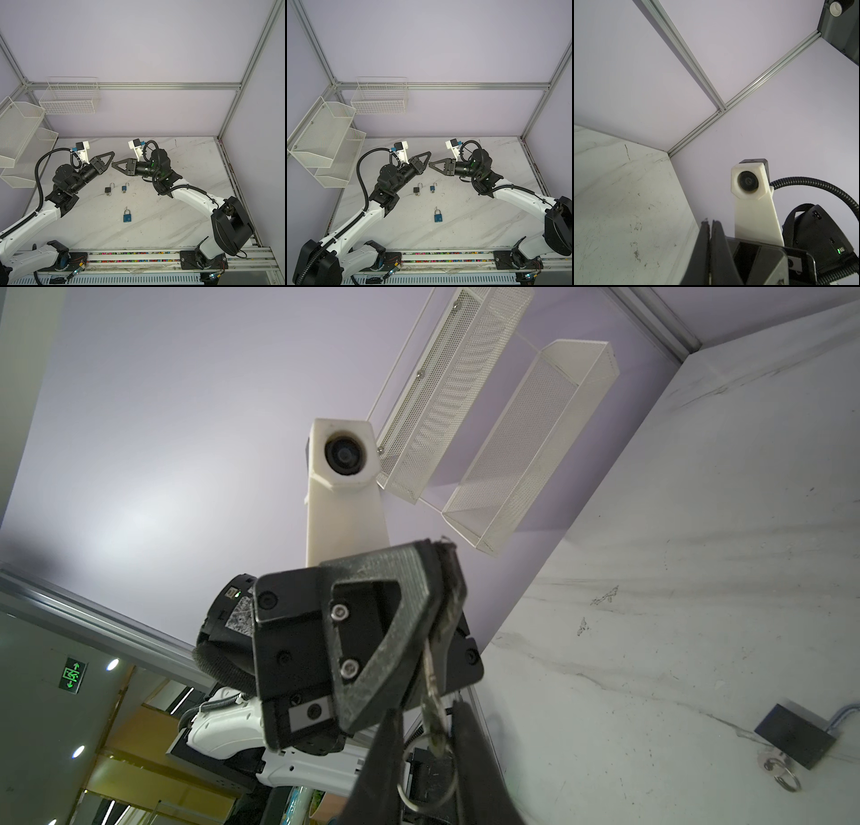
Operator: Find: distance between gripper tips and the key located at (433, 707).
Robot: Distance from the claw tips to the key located at (433, 707) is estimated at 11mm.
